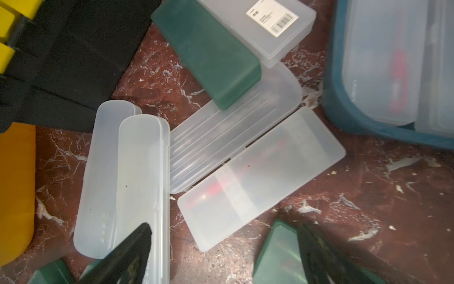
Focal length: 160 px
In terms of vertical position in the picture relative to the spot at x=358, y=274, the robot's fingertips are further up.
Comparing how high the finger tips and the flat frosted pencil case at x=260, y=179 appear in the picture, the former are lower.
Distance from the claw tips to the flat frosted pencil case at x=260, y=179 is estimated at 4.0 inches.
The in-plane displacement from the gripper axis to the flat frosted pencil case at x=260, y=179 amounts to 1.7 inches right and 1.3 inches down.
